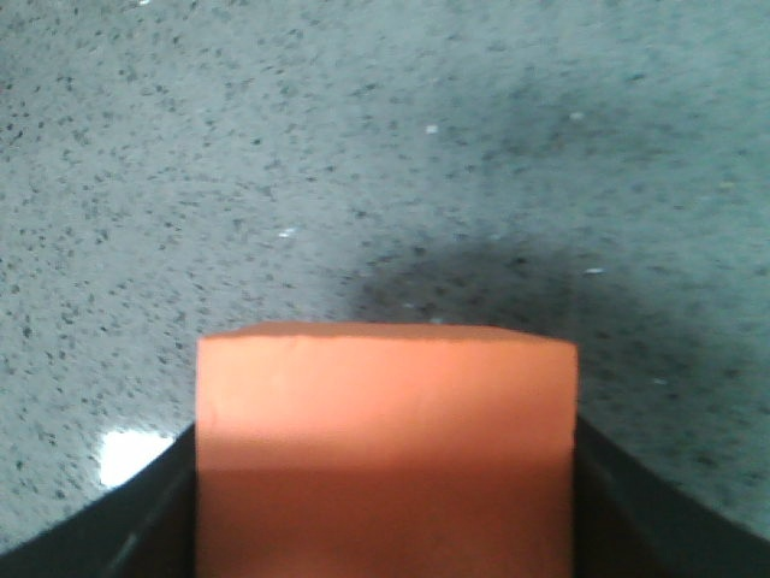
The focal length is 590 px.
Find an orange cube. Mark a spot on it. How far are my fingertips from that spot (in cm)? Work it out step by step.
Where the fingertips would meet: pixel (393, 436), depth ≈ 11.7 cm
Orange cube: pixel (386, 444), depth ≈ 8.2 cm
Forward = object depth − fingertip depth = 8.2 − 11.7 = -3.5 cm
Right of the fingertips ≈ -0.1 cm
Down from the fingertips ≈ -0.8 cm
Distance = √(forward² + right² + down²) = √((-3.5)² + (-0.1)² + (-0.8)²) = 3.6 cm
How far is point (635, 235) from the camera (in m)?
0.191
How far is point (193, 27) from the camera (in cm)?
20.9
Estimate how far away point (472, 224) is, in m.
0.193
